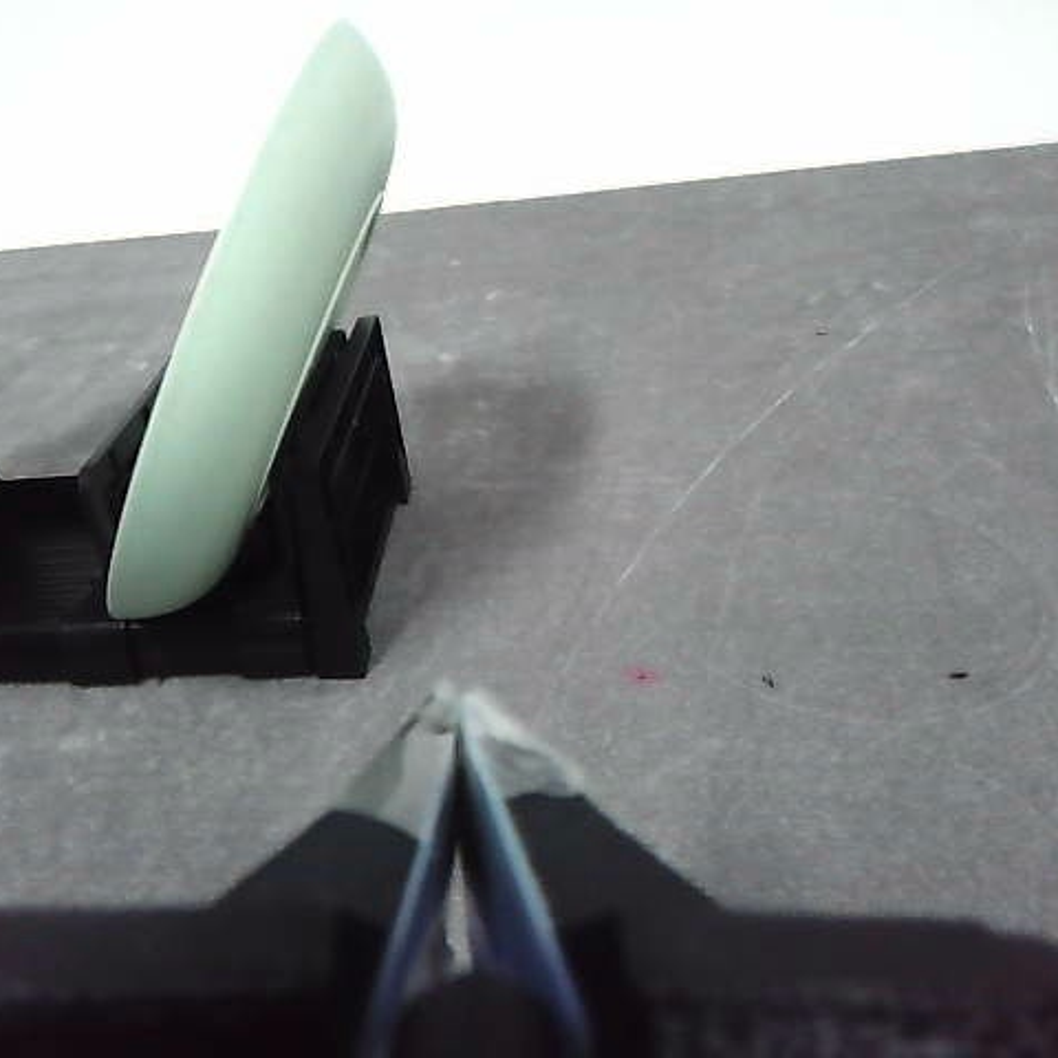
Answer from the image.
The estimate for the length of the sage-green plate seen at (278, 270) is 0.172 m.
